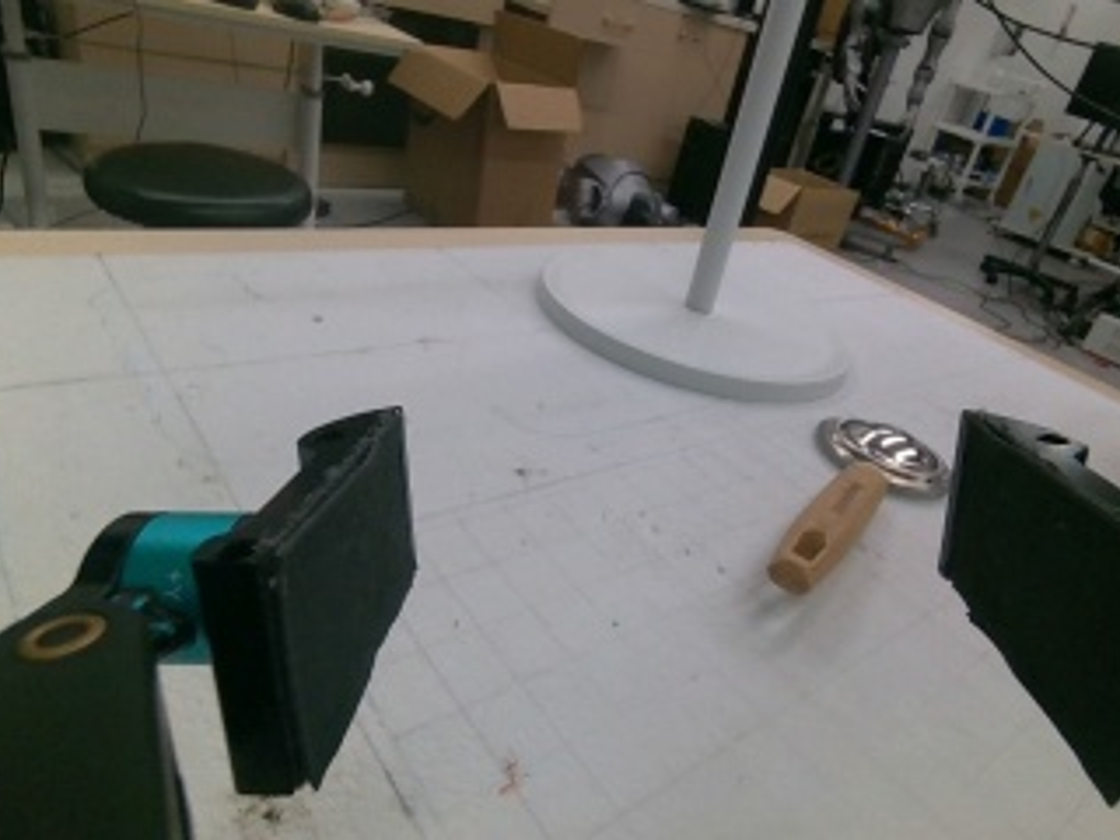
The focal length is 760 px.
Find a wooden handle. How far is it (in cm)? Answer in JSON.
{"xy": [824, 533], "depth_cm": 28.0}
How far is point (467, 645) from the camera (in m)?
0.23
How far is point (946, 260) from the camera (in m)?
3.55
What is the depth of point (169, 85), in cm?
173.5
